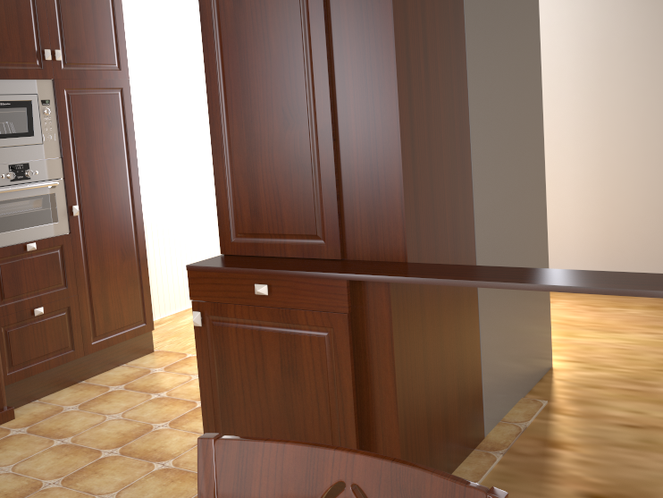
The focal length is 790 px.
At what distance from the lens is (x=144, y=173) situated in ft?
16.9

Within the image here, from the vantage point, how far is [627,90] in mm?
5160

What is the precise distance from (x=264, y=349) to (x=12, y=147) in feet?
6.07

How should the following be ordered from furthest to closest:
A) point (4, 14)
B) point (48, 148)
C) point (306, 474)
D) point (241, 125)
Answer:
point (48, 148) > point (4, 14) > point (241, 125) > point (306, 474)

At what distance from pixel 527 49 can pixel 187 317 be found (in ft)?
9.62

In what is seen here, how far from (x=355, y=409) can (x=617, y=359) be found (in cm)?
194

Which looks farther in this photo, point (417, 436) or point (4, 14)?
point (4, 14)

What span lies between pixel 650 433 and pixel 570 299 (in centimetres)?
208

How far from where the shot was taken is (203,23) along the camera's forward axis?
2.67 metres

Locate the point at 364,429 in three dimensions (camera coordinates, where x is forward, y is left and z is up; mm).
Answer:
(2500, -102, -562)

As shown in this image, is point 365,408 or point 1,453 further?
point 1,453

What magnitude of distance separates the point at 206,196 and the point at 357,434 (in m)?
3.52

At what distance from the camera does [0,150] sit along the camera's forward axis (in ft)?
11.8

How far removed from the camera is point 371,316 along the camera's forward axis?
2410 mm

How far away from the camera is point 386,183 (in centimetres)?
244

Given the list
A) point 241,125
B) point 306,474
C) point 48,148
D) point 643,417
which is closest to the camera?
point 306,474

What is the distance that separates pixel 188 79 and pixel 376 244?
3.40 meters

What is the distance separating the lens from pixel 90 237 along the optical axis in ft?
13.4

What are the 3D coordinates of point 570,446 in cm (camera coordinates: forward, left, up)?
(296, -88, -73)

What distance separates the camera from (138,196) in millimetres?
4339

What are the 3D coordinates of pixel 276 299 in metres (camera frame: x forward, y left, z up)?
(2.51, 0.17, -0.16)

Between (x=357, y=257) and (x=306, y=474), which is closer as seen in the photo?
(x=306, y=474)

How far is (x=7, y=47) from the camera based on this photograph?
361cm
